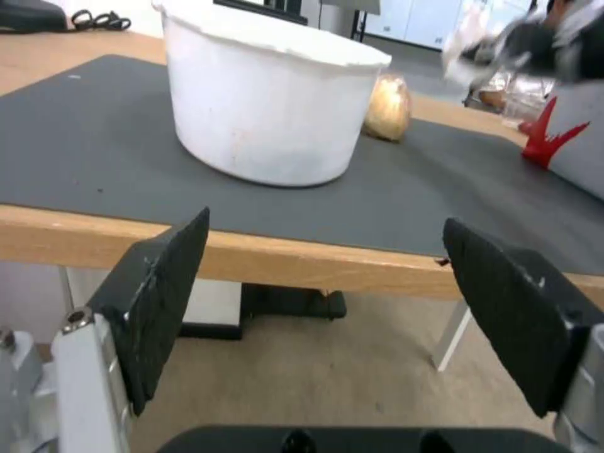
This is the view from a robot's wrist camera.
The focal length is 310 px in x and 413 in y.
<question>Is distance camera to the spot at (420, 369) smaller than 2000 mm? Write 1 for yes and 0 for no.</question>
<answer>1</answer>
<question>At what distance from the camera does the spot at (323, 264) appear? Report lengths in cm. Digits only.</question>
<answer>21.8</answer>
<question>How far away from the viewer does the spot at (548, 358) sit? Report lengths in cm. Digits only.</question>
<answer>7.6</answer>
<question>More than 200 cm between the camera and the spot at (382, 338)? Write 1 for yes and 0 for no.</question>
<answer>0</answer>
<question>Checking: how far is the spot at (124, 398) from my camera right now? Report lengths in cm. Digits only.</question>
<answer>7.5</answer>
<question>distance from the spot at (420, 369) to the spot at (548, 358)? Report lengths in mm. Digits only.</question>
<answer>1274</answer>
